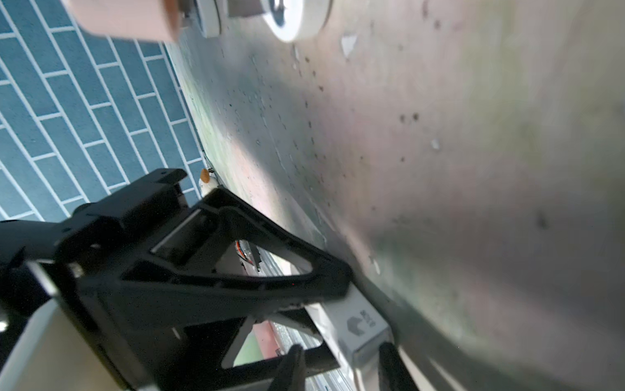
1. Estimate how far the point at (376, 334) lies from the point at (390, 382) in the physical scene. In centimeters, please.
Best guess: 1.6 centimeters.
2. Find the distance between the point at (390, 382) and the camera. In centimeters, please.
7.3 centimeters from the camera.
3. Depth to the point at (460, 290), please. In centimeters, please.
Looks like 5.9 centimeters.
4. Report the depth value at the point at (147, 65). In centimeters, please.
62.0 centimeters from the camera.
